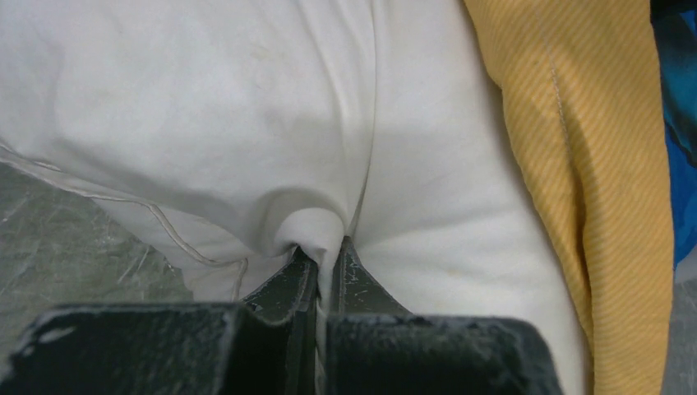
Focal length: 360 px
Relative to the camera, the surface at (625,266) sits at a depth of 14.6 cm.
The surface at (476,257) lies at roughly 15.3 cm from the camera.
As for the surface at (482,230) and the surface at (204,310), the farther away is the surface at (482,230).
The z-distance from the camera to the surface at (132,76) is 14.1 cm.
The vector from the surface at (482,230) to the surface at (616,191) has a length of 5.4 cm.
